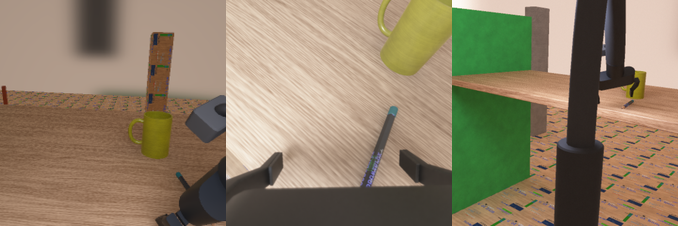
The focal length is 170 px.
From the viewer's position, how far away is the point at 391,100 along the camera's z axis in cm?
24.4

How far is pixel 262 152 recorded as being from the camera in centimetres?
16.2

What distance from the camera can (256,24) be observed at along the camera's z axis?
0.248 m

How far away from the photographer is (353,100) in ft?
0.739

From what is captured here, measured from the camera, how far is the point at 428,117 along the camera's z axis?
24.7cm

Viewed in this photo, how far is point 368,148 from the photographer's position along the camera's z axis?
0.197 m

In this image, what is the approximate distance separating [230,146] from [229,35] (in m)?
0.158

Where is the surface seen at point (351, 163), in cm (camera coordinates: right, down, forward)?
(1.3, 5.3, 18.2)

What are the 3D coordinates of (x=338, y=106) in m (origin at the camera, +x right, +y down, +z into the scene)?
(0.000, -0.007, 0.214)

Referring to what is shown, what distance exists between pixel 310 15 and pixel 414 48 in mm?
178

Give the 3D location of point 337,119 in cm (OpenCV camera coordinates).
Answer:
(-0.1, 0.8, 20.4)

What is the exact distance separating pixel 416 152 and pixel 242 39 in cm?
26.6

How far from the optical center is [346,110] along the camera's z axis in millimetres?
215

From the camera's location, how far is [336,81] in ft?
0.767

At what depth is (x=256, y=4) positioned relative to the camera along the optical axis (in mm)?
270

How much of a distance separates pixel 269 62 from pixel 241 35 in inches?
2.36
